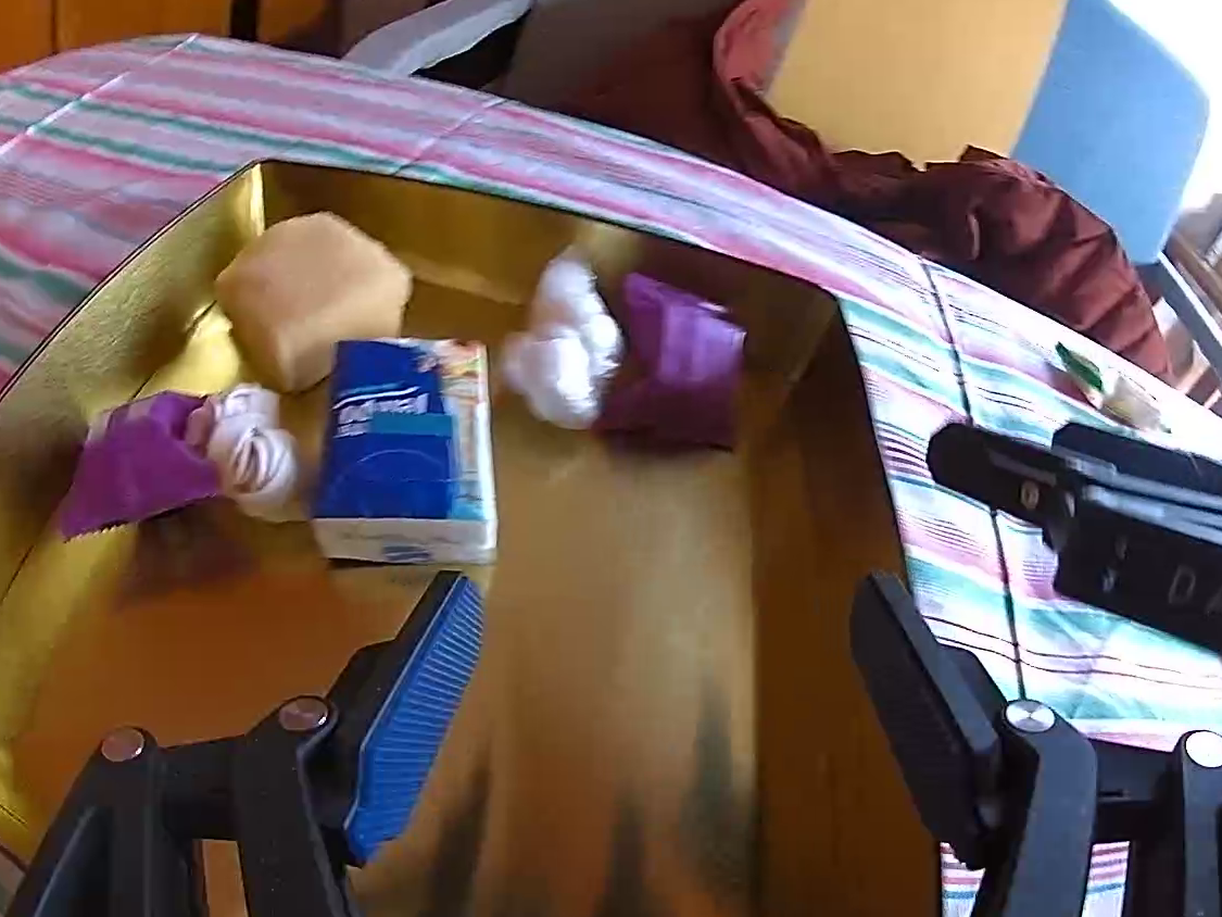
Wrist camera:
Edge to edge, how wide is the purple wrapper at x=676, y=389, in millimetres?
approx. 43 millimetres
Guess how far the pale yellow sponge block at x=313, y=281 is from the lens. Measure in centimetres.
approx. 21.2 centimetres
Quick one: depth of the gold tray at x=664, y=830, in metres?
approx. 0.159 metres
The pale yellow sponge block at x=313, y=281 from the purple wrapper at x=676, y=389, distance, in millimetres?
approx. 139 millimetres
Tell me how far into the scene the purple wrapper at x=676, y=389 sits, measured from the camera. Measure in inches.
approx. 9.7 inches
